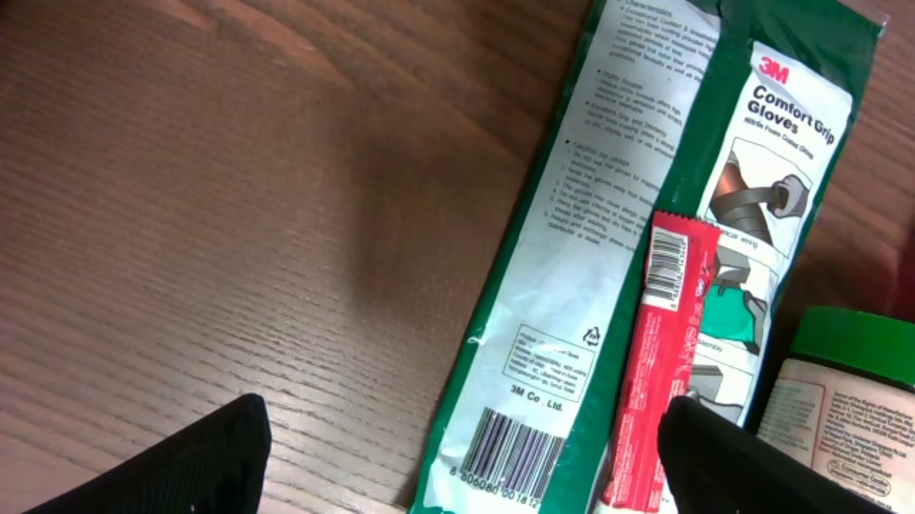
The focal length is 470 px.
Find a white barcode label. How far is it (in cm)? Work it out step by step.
Location: (668, 242)
Edge pixels: (660, 305), (670, 232)
Apparent size = sqrt((670 - 660)**2 + (305 - 232)**2) = 74 px
Physical size ~ 3.1 cm
Depth = focal length * physical size / apparent size = 470 * 3.1 / 74 = 19.7 cm
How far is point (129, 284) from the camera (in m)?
0.183
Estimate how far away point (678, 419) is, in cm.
8.8
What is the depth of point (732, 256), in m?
0.201
